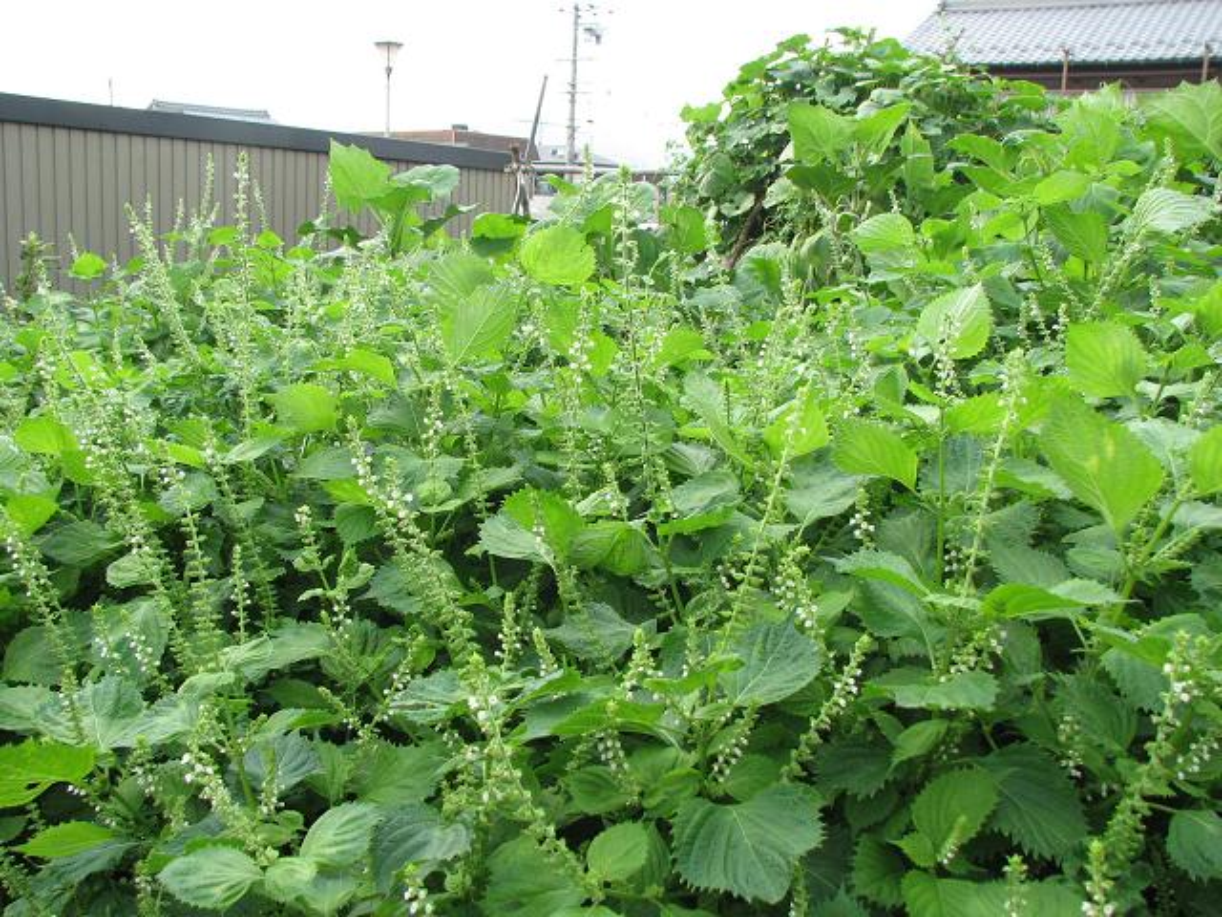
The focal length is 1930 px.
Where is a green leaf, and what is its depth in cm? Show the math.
Location: (747, 843)
Edge pixels: (676, 858), (821, 826)
Size in the image = sqrt((821 - 676)^2 + (858 - 826)^2) = 148 px
True size: about 10.0 cm
Distance from the camera = focal length * true size / size in the image = 1930 * 10.0 / 148 = 130.4 cm
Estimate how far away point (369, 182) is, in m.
1.88
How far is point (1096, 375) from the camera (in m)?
1.44
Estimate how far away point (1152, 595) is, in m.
1.40
